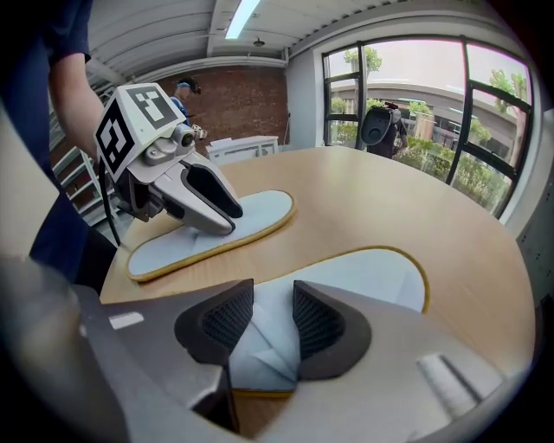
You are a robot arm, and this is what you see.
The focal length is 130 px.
Q1. Depth to the point at [209, 131], please. Report lengths in metres.
A1. 2.39 meters.

Q2. Depth to the point at [281, 109], please. Report lengths in metres.
A2. 2.75 meters.

Q3. Depth to the point at [390, 153], please. Report lengths in metres.
A3. 1.09 meters.

Q4. Depth to the point at [176, 199], please. Report lengths in metres.
A4. 0.11 meters.

Q5. Depth to the point at [238, 99], please. Report lengths in metres.
A5. 2.23 meters.

Q6. Depth to the point at [188, 137], please. Report lengths in metres.
A6. 0.13 meters.

